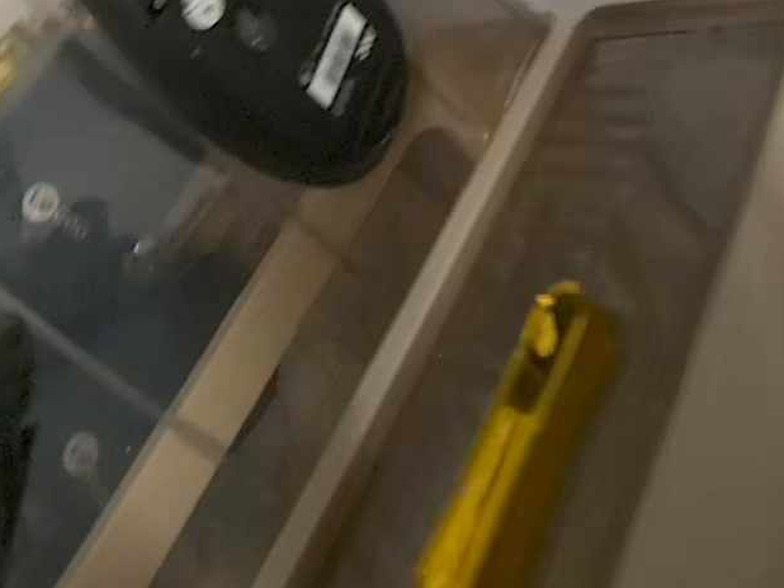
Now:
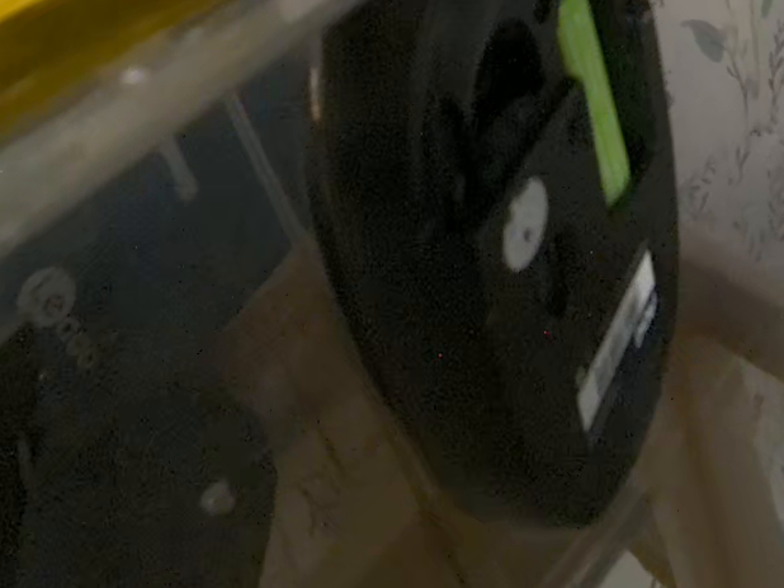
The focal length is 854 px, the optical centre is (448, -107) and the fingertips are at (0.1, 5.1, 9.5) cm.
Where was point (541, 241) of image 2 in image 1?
[223, 10]
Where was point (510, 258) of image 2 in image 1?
[197, 22]
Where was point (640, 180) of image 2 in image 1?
out of view
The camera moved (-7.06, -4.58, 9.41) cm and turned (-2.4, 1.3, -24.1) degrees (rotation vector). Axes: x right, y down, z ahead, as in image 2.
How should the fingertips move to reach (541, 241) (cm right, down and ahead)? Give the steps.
Same point in image 1: (223, 10)
Lens distortion: small
Corrected for the turn = (223, 10) rotated by (2.4, -1.3, 24.1) degrees = (182, -131)
Disparity in y = -131 - 241 = -372 px
Pixels from centre = -131 - (-107) = -24 px
Depth = (focal length * move down - pixels from centre * move ahead) / disparity = (854 * (-4.58) - (-24) * 9.41) / (-372) = (-3911.32 - (-225.84)) / (-372) = -3685.48 / (-372) = 9.9 cm
Right of the camera ~ 1.1 cm
Down from the camera ~ 3.8 cm
Offset = (right, down, depth) - fingertips = (1.1, 3.8, 9.9) - (0.1, 5.1, 9.5) = (1.0, -1.3, 0.4) cm
If I closed now, would that point be between the fingertips? maybe
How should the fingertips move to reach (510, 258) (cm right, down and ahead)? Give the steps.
Same point in image 1: (197, 22)
Lens distortion: small
Corrected for the turn = (197, 22) rotated by (2.4, -1.3, 24.1) degrees = (153, -131)
Disparity in y = -131 - 258 = -389 px
Pixels from centre = -131 - (-107) = -24 px
Depth = (focal length * move down - pixels from centre * move ahead) / disparity = (854 * (-4.58) - (-24) * 9.41) / (-389) = (-3911.32 - (-225.84)) / (-389) = -3685.48 / (-389) = 9.5 cm
Right of the camera ~ 0.7 cm
Down from the camera ~ 3.8 cm
Offset = (right, down, depth) - fingertips = (0.7, 3.8, 9.5) - (0.1, 5.1, 9.5) = (0.6, -1.3, 0.0) cm
If I closed now, would that point be between the fingertips? maybe
